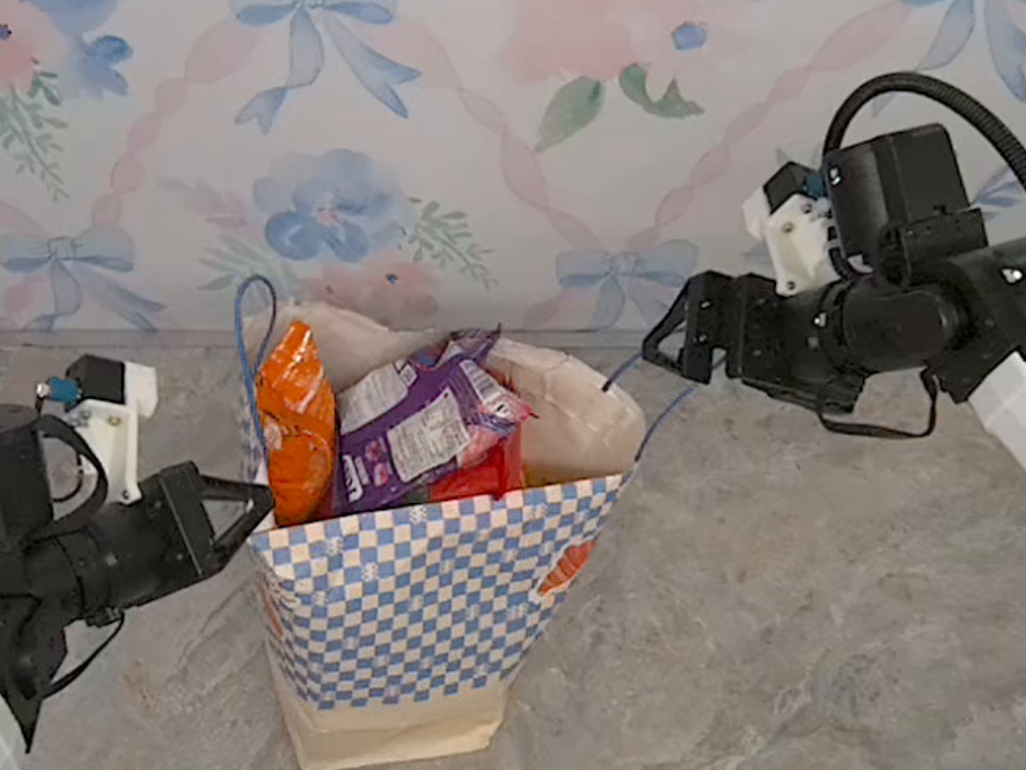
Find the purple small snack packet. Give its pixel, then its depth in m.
(404, 423), 0.841 m
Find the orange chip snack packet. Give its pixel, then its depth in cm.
(300, 404), 83.9 cm
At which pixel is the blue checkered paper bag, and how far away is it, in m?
(401, 632), 0.812 m
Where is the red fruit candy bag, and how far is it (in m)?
(505, 464), 0.799 m
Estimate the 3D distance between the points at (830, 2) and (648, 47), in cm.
15.5
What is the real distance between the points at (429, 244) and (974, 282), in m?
0.699
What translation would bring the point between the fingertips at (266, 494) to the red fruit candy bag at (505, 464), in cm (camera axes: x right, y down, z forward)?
15.6, -1.9, 3.8
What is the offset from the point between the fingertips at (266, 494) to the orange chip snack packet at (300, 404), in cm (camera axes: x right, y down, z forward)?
1.1, -6.2, 7.8
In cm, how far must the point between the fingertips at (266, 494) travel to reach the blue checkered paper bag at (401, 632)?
13.8
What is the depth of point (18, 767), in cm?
53.6
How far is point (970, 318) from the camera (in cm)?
55.8
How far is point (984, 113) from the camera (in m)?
0.574
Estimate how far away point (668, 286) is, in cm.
122.2
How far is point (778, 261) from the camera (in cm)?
72.3
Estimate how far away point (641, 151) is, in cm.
109.7
